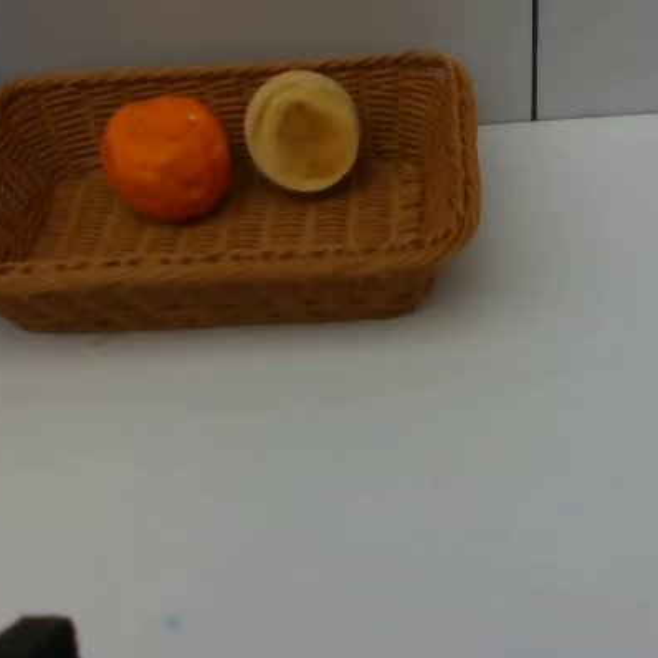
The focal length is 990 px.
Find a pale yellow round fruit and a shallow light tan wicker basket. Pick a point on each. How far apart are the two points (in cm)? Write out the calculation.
Pale yellow round fruit: at (300, 129), depth ≈ 57.1 cm
Shallow light tan wicker basket: at (192, 298), depth ≈ 52.4 cm
Offset across the image ≈ 11.3 cm
Depth offset = 57.1 − 52.4 = 4.7 cm
Straight-line distance = √(offset across the image² + depth offset²) = √(11.3² + 4.7²) = 12.2 cm
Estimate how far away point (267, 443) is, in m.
0.496
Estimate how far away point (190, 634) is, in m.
0.426
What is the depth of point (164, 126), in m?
0.570
